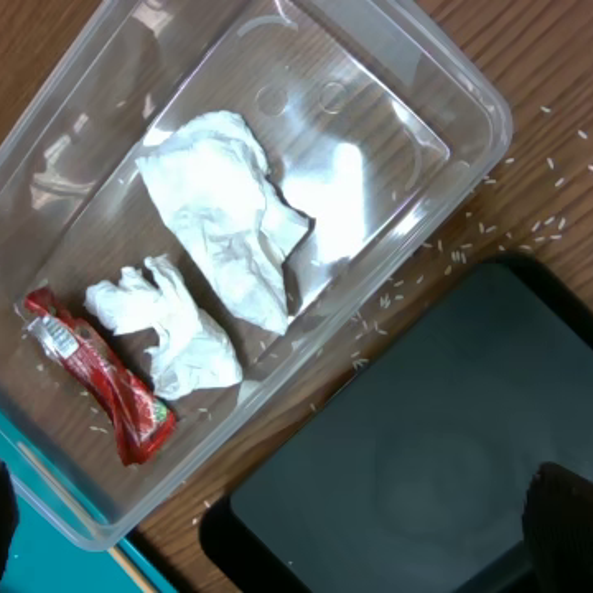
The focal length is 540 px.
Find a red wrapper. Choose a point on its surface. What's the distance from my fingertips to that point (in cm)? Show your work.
Where the fingertips would meet: at (265, 490), depth: about 9.5 cm
Red wrapper: at (76, 346), depth: about 36.6 cm
Ahead = object depth - fingertip depth = 36.6 - 9.5 = 27.1 cm
Right of the fingertips: about -13.0 cm
Down from the fingertips: about 0.1 cm
Distance = sqrt(ahead^2 + right^2 + down^2) = sqrt(27.1^2 + (-13.0)^2 + 0.1^2) = 30.1 cm
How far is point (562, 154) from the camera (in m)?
0.307
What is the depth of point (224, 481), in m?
0.383
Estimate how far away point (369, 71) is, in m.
0.322
